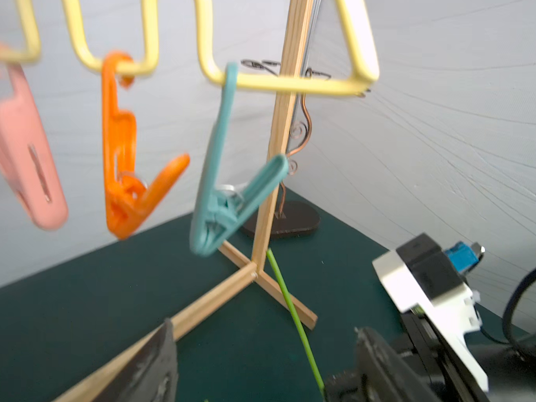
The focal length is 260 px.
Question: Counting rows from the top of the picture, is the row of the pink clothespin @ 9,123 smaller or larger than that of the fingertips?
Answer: Smaller.

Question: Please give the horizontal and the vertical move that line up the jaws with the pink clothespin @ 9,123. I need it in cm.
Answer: 10.5 centimeters left, then 6.4 centimeters up.

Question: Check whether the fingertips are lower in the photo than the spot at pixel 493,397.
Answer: No.

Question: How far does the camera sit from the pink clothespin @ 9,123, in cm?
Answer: 10.7 centimeters.

